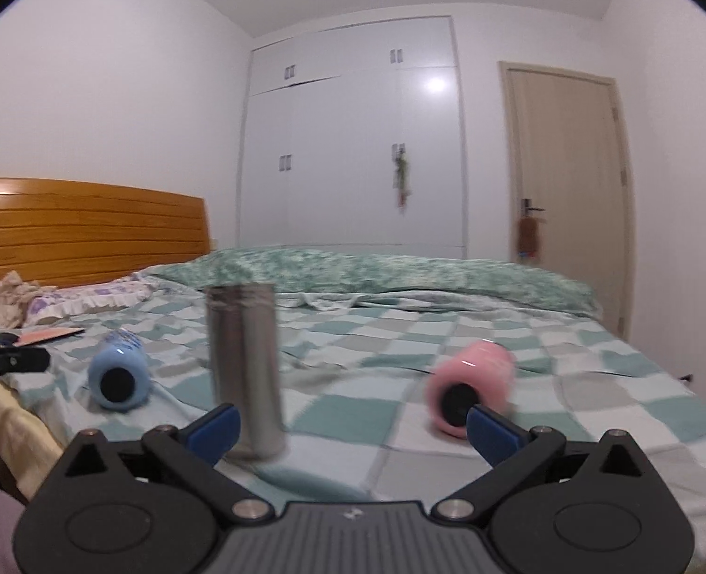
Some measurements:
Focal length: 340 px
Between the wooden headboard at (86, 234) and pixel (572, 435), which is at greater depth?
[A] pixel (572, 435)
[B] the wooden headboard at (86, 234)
[B] the wooden headboard at (86, 234)
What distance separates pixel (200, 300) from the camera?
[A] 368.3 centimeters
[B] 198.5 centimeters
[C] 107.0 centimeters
[C] 107.0 centimeters
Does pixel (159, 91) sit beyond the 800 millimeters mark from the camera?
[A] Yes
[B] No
[A] Yes
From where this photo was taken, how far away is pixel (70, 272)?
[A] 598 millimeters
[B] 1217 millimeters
[B] 1217 millimeters
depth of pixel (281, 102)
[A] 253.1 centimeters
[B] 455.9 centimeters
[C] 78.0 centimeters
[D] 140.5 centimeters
[A] 253.1 centimeters
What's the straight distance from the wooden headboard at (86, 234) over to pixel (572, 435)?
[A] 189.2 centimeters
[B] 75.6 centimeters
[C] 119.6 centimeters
[A] 189.2 centimeters
